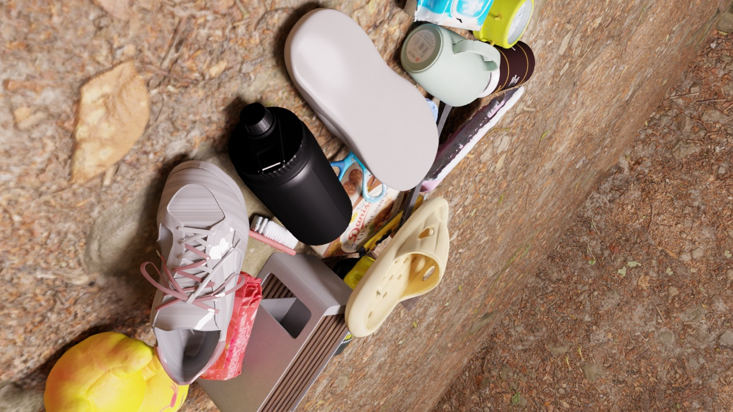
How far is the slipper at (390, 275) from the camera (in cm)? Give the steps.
Opposite edges: (448, 203), (348, 328)
True size parallel to the image plane ≈ 23.1 cm
Apparent size = √((448 - 348)² + (328 - 203)²) = 160 px
Focal length ≈ 530 px
Distance from the camera = focal length × true size / apparent size = 530 × 23.1 / 160 = 76.5 cm
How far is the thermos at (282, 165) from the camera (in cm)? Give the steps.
Opposite edges: (239, 114), (344, 231)
True size parallel to the image plane ≈ 17.1 cm
Apparent size = √((344 - 239)² + (231 - 114)²) = 157 px
Distance from the camera = focal length × true size / apparent size = 530 × 17.1 / 157 = 57.7 cm
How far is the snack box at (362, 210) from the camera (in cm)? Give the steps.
Opposite edges: (376, 177), (323, 258)
True size parallel to the image plane ≈ 14.4 cm
Apparent size = √((376 - 323)² + (258 - 177)²) = 97 px
Distance from the camera = focal length × true size / apparent size = 530 × 14.4 / 97 = 78.7 cm
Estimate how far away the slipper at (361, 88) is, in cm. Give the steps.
Opposite edges: (295, 24), (429, 170)
True size parallel to the image plane ≈ 22.7 cm
Apparent size = √((429 - 295)² + (170 - 24)²) = 198 px
Distance from the camera = focal length × true size / apparent size = 530 × 22.7 / 198 = 60.8 cm
